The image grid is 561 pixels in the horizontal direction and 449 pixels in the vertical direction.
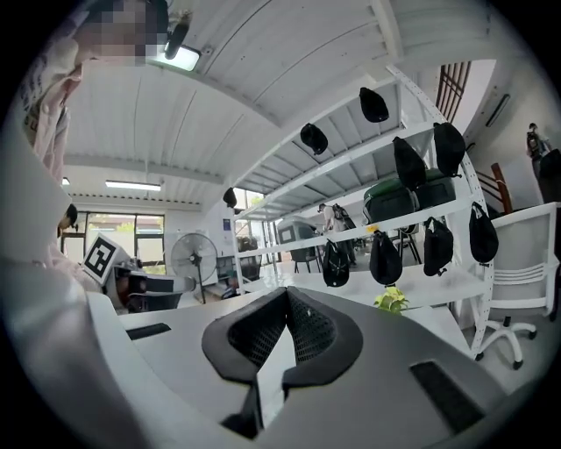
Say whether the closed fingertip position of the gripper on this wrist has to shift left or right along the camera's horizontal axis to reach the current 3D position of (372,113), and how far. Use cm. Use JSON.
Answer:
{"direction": "right", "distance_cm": 48.7}

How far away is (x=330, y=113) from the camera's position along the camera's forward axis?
748 mm

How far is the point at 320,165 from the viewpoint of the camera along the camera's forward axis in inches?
55.77

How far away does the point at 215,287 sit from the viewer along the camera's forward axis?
3357 mm

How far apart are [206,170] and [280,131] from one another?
6.041 feet

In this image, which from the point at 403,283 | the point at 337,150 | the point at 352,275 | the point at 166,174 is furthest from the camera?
the point at 166,174

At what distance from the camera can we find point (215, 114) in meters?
1.39

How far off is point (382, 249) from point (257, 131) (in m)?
2.31

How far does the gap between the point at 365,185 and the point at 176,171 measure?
10.662 ft

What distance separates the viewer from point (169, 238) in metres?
2.95

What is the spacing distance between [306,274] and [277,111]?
2.24 metres

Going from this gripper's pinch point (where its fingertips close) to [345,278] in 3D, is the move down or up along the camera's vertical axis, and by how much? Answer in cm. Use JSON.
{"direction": "down", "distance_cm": 24.5}

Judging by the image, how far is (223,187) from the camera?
3.10 meters

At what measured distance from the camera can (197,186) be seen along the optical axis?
3.02 meters

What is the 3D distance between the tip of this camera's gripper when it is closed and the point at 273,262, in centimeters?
180.2

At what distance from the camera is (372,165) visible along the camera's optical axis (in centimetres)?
79.1

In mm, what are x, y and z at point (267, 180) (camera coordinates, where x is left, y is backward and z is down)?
(229, -1583, -533)

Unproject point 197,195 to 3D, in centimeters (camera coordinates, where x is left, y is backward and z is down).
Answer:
(263.8, -347.4, -84.0)

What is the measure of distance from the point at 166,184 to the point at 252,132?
255.7 centimetres

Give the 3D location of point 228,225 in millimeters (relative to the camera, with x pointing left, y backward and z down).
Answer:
(2174, -4731, 94)

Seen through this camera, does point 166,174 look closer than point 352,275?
No

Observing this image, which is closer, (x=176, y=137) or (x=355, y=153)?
(x=355, y=153)

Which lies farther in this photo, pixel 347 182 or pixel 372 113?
pixel 347 182

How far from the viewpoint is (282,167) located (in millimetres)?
1374

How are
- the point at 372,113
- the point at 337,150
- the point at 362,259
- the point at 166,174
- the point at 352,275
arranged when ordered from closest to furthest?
the point at 372,113
the point at 352,275
the point at 337,150
the point at 166,174
the point at 362,259

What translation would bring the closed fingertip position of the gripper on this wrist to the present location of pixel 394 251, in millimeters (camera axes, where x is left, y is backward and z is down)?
(-497, -388, 73)

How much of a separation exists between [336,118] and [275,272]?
73.98 inches
